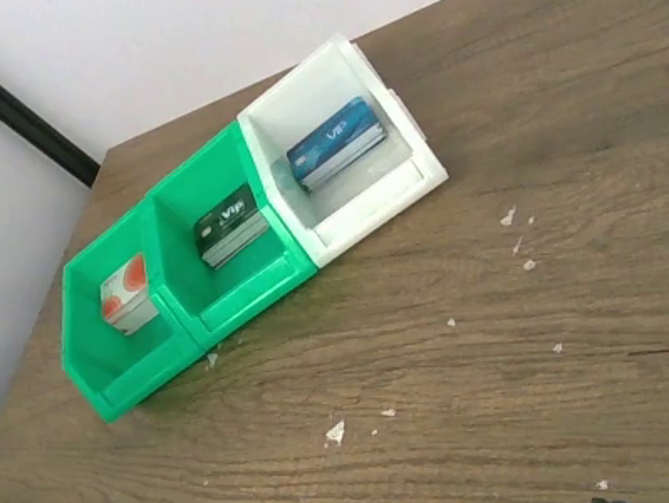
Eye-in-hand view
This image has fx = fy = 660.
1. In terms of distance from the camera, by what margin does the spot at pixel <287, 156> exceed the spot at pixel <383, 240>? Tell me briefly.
Depth difference is 8.6 centimeters.
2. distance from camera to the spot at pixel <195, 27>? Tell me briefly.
The camera is 74.6 centimeters from the spot at pixel <195, 27>.
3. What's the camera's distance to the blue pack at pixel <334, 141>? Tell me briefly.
About 60.4 centimeters.
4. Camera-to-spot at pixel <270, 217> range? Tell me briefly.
The depth is 51.4 centimeters.
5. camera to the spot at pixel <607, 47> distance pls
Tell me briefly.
Its depth is about 51.8 centimeters.
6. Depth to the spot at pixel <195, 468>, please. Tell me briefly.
About 51.2 centimeters from the camera.
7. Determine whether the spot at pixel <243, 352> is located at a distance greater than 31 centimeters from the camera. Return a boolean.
true
